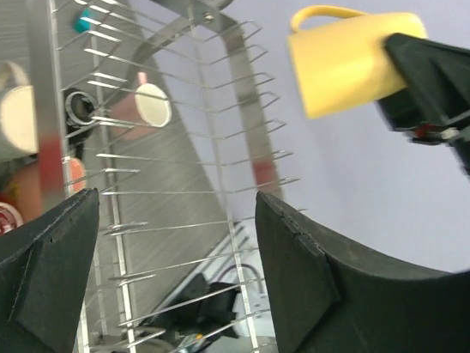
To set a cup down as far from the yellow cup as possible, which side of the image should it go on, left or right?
Left.

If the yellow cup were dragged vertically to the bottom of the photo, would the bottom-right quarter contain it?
Yes.

